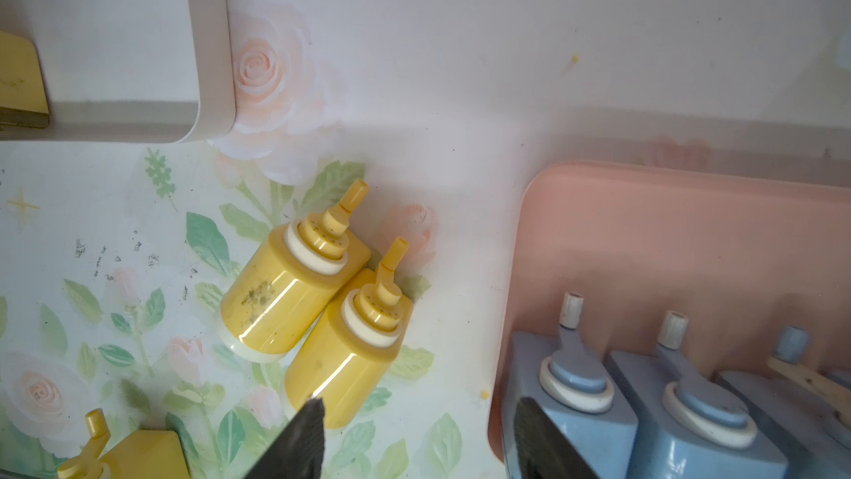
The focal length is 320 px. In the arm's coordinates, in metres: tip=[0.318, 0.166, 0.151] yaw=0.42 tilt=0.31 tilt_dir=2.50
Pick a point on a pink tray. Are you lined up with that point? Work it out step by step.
Pink tray: pixel (750, 254)
Spot straight below the gripper: (450, 264)
Gap right in the picture ≈ 0.186 m
Gap up in the picture ≈ 0.015 m
Picture right, in the arm's axes = (cos(yaw), sin(yaw)) = (cos(0.42), sin(0.42)) = (0.913, 0.408)
Picture up, in the arm's axes = (-sin(yaw), cos(yaw)) = (-0.408, 0.913)
Move = gap right * picture right + gap up * picture up = 0.186 * (0.913, 0.408) + 0.015 * (-0.408, 0.913) = (0.164, 0.090) m
New position = tip + move = (0.318, 0.166) + (0.164, 0.090) = (0.482, 0.256) m
Distance to move = sqrt(0.164^2 + 0.090^2) = 0.187 m
Lined up (within 0.02 m)? 0.187 >= 0.02, so no
